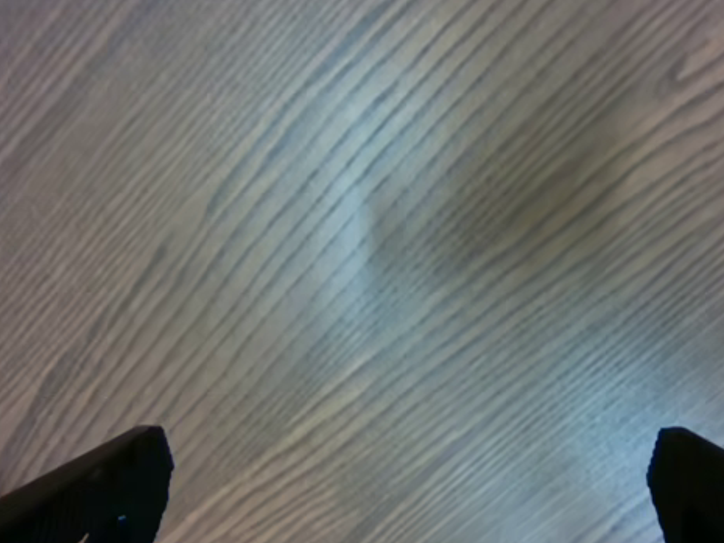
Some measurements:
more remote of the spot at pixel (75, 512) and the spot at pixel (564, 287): the spot at pixel (564, 287)
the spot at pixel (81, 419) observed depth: 31.6 centimeters
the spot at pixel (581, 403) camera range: 26.6 centimeters
